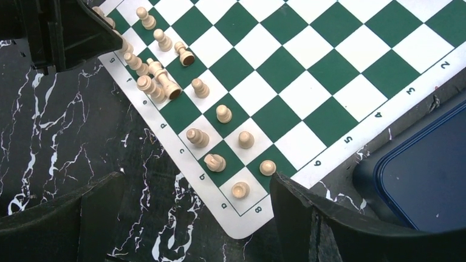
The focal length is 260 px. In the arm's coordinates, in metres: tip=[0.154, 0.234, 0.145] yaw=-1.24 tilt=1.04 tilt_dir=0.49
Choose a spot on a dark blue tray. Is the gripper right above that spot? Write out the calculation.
Dark blue tray: pixel (409, 179)
Where the gripper would land: (232, 182)
Error right in the image ≈ 0.164 m
Error up in the image ≈ 0.001 m
Image right, in the arm's axes = (cos(yaw), sin(yaw)) = (cos(-1.24), sin(-1.24)) = (0.325, -0.946)
Image up, in the arm's axes = (-sin(yaw), cos(yaw)) = (0.946, 0.325)
Move = error right × image right + error up × image up = 0.164 × (0.325, -0.946) + 0.001 × (0.946, 0.325) = (0.054, -0.155) m
Target = tip + move = (0.154, 0.234) + (0.054, -0.155) = (0.208, 0.079) m
Distance to move = √(0.054² + (-0.155)²) = 0.164 m
Lined up (within 0.02 m)? 0.164 ≥ 0.02, so no
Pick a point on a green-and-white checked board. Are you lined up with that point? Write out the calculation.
Green-and-white checked board: pixel (318, 67)
Where the gripper would land: (232, 182)
Error right in the image ≈ 0.092 m
Error up in the image ≈ 0.115 m
Image right, in the arm's axes = (cos(yaw), sin(yaw)) = (cos(-1.24), sin(-1.24)) = (0.325, -0.946)
Image up, in the arm's axes = (-sin(yaw), cos(yaw)) = (0.946, 0.325)
Move = error right × image right + error up × image up = 0.092 × (0.325, -0.946) + 0.115 × (0.946, 0.325) = (0.139, -0.050) m
Target = tip + move = (0.154, 0.234) + (0.139, -0.050) = (0.293, 0.184) m
Distance to move = √(0.139² + (-0.050)²) = 0.148 m
Lined up (within 0.02 m)? 0.148 ≥ 0.02, so no
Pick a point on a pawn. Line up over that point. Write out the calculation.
Pawn: pixel (164, 41)
Where the gripper would land: (232, 182)
Error right in the image ≈ -0.071 m
Error up in the image ≈ 0.160 m
Image right, in the arm's axes = (cos(yaw), sin(yaw)) = (cos(-1.24), sin(-1.24)) = (0.325, -0.946)
Image up, in the arm's axes = (-sin(yaw), cos(yaw)) = (0.946, 0.325)
Move = error right × image right + error up × image up = -0.071 × (0.325, -0.946) + 0.160 × (0.946, 0.325) = (0.128, 0.119) m
Target = tip + move = (0.154, 0.234) + (0.128, 0.119) = (0.282, 0.353) m
Distance to move = √(0.128² + 0.119²) = 0.175 m
Lined up to begin with (within 0.02 m)? 0.175 ≥ 0.02, so no
